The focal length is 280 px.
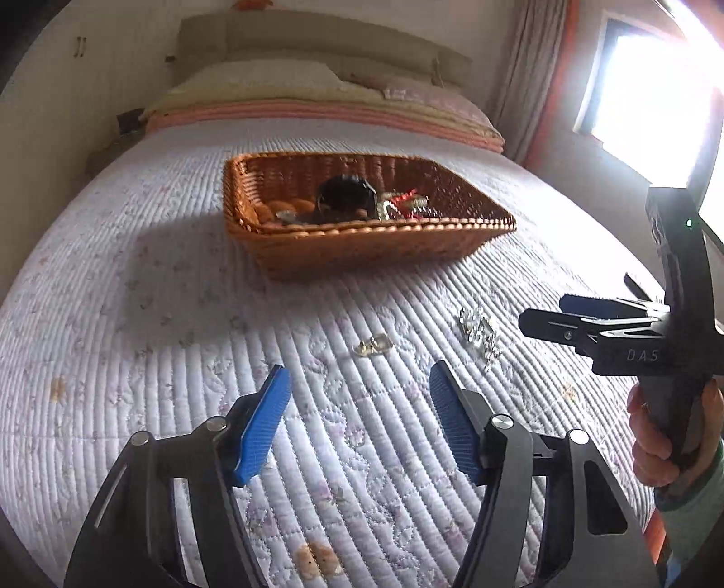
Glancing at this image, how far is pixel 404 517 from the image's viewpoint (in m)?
0.112

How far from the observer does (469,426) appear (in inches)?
2.94

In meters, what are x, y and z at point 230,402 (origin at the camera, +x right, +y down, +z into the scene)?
(-0.076, 0.060, 0.141)

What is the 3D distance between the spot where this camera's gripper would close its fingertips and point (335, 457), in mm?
53

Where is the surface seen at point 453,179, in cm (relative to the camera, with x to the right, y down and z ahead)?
(12.1, -15.9, 33.3)

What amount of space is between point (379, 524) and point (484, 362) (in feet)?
0.464

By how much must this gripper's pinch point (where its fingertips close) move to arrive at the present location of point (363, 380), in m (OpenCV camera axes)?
(0.001, 0.017, 0.040)

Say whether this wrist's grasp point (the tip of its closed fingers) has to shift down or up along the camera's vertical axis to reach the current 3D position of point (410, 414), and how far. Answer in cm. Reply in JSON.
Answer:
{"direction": "down", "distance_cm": 3.6}

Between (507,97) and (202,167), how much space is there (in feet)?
7.437

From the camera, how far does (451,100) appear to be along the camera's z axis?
1093 millimetres

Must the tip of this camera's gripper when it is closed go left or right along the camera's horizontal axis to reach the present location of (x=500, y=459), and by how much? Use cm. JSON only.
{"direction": "right", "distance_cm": 3.7}

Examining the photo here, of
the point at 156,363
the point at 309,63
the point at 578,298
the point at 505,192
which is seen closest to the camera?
the point at 156,363

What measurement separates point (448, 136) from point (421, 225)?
1.232 metres

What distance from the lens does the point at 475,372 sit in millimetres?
190

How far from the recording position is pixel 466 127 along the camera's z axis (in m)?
1.142

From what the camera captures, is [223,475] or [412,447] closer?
[223,475]

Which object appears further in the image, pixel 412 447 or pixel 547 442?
pixel 412 447

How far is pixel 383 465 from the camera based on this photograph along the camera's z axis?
135 millimetres

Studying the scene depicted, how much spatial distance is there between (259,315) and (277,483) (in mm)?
116

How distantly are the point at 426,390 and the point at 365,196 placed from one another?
18.6 cm

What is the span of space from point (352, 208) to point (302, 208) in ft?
0.199

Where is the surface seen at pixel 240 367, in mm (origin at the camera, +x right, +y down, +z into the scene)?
(-76, 43, 160)

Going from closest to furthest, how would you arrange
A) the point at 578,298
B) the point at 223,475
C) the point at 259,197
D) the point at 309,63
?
the point at 223,475 → the point at 578,298 → the point at 259,197 → the point at 309,63

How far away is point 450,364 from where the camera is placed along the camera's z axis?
0.627 ft

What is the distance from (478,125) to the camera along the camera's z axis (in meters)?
1.160

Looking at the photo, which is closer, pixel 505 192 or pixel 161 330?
pixel 161 330

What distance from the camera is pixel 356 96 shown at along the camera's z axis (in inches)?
35.66
